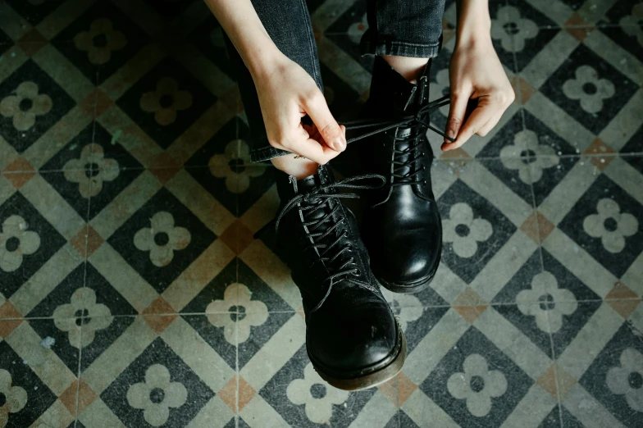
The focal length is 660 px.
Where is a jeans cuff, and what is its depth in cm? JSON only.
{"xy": [399, 48], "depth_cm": 76.7}
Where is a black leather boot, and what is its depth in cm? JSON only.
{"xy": [406, 184], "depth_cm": 83.3}
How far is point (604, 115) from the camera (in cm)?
95.4
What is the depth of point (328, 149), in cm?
69.9
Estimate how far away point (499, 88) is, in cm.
71.2
